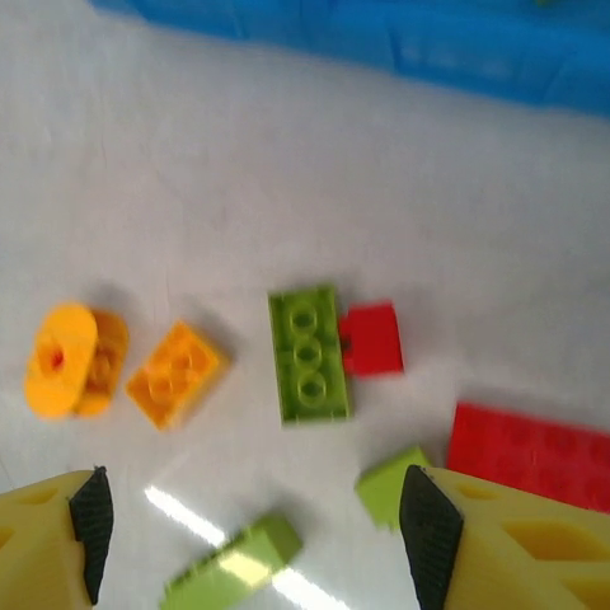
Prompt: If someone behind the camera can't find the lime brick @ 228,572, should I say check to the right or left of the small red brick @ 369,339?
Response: Left

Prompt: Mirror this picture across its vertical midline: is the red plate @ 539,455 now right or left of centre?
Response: Left

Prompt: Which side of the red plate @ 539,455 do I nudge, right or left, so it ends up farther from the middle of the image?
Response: Left

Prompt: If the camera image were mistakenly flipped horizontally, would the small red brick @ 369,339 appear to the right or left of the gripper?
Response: Left

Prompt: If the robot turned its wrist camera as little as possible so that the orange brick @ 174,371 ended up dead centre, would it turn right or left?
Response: Left

